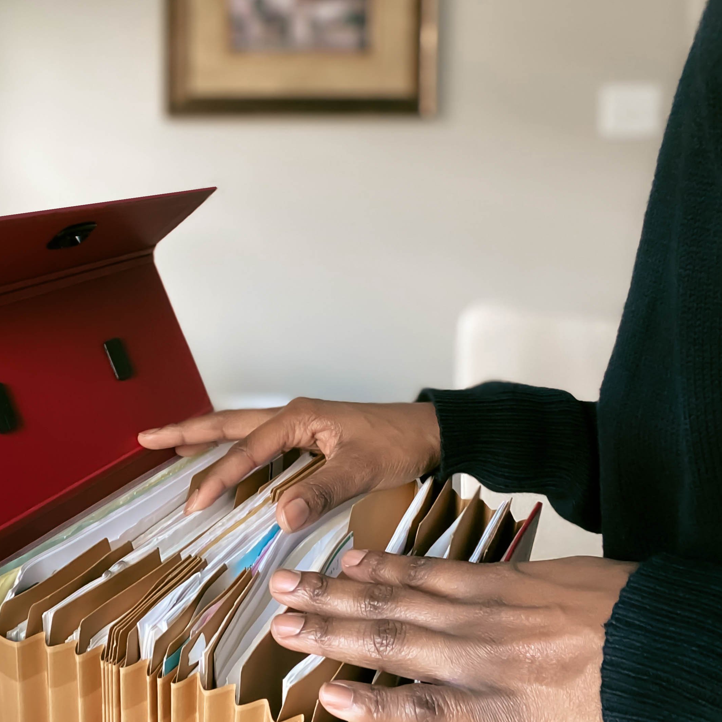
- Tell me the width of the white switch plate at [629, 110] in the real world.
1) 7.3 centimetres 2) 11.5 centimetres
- 2
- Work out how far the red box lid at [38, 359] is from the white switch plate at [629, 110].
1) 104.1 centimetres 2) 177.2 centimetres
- 2
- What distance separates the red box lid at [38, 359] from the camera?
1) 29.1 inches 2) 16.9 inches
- 1
